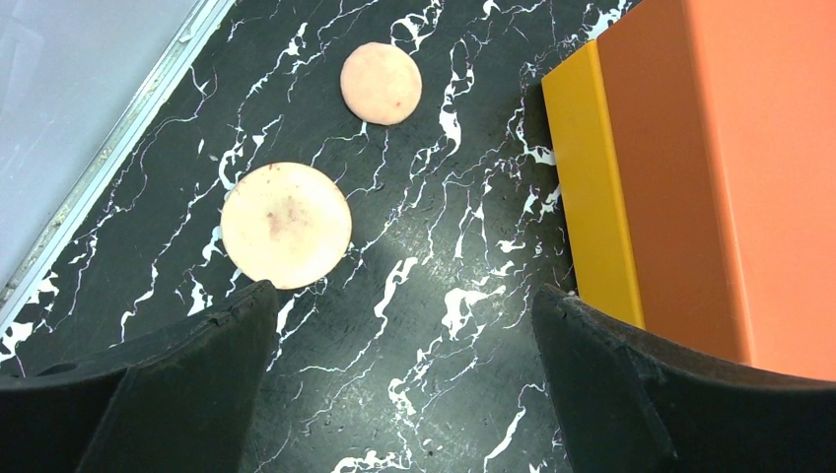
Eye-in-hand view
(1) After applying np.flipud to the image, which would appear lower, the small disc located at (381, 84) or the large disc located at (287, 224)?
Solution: The small disc
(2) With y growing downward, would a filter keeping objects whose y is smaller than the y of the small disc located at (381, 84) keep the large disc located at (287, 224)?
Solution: No
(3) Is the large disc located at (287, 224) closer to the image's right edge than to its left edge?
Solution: No
